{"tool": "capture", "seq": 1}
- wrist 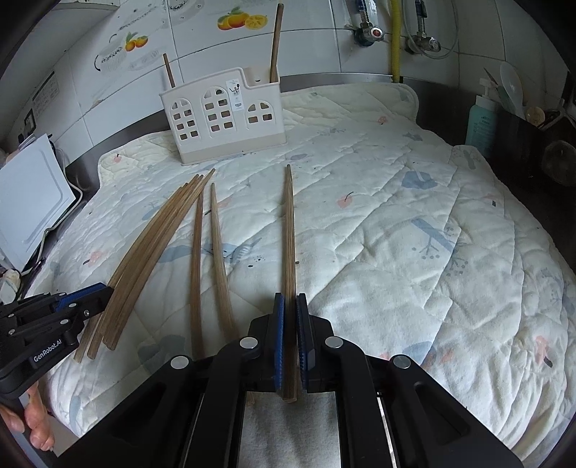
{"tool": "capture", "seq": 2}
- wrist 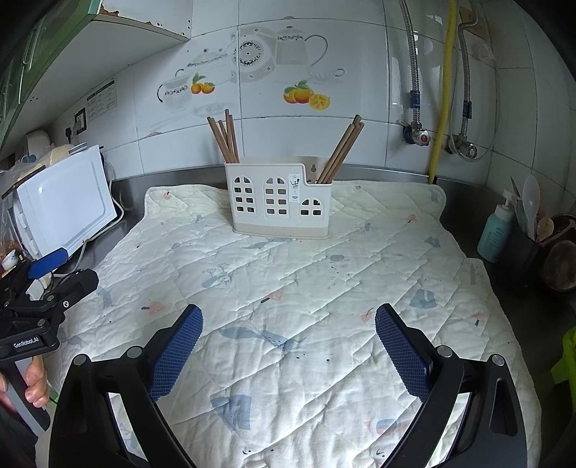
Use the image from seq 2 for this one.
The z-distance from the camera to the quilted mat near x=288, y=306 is 279 mm.
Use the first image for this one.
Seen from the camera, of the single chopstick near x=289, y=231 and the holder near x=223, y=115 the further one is the holder.
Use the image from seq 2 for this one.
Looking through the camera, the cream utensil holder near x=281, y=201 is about 387 mm away.
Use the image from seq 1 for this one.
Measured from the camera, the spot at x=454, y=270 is 121 mm away.
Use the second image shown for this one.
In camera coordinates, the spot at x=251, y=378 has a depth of 196 mm.
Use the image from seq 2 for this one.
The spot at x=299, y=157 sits 397 mm from the camera.
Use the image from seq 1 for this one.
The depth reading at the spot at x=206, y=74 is 337 mm.
